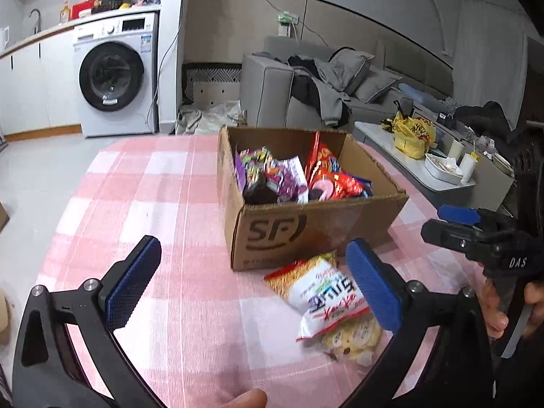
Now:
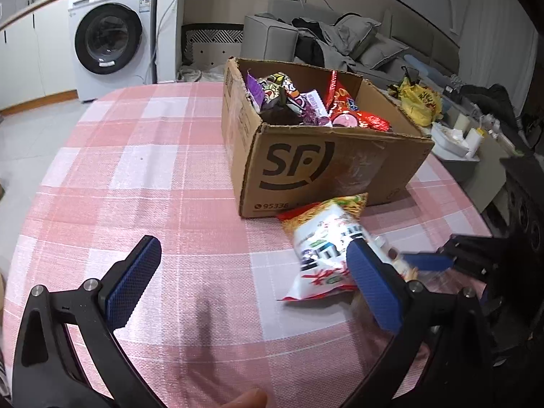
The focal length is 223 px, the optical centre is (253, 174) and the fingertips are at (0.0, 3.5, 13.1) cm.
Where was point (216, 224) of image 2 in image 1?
[212, 276]
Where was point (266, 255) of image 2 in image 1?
[254, 301]
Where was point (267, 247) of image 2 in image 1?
[255, 295]
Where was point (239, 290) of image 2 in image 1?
[231, 329]
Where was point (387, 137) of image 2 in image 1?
[356, 203]
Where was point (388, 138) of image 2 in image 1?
[357, 204]
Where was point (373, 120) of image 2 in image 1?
[348, 183]
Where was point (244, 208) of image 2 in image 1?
[234, 264]
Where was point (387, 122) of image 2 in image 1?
[363, 182]
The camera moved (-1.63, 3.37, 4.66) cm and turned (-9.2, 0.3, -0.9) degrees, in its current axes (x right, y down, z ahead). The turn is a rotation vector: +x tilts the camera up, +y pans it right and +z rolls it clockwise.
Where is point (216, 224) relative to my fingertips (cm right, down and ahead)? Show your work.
Same point in image 1: (212, 276)
Lens distortion: too large to triangulate
Estimated depth ≈ 24.0 cm
Right of the camera ≈ -4.1 cm
Down from the camera ≈ 5.6 cm
Offset = (right, down, depth) - fingertips = (-4.1, 5.6, 24.0) - (0.0, 3.5, 13.1) = (-4.1, 2.1, 10.9) cm
Between the fingers? no
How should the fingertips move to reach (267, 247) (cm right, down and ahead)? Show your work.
Same point in image 1: (255, 295)
Lens distortion: large, but it has little effect on this depth
Without the rotation = (255, 295) rotated by (9.2, -0.3, 0.9) degrees = (252, 252)
Parallax in x = 252 - 267 = -15 px
Pixels from centre = 252 - 253 = -1 px
Depth = (focal length * move right - pixels from centre * move ahead) / parallax = (223 * (-1.63) - (-1) * 4.66) / (-15) = (-363.49 - (-4.66)) / (-15) = -358.83 / (-15) = 23.9 cm
Right of the camera ≈ 1.6 cm
Down from the camera ≈ 8.2 cm
Offset = (right, down, depth) - fingertips = (1.6, 8.2, 23.9) - (0.0, 3.5, 13.1) = (1.6, 4.7, 10.8) cm
Between the fingers? no
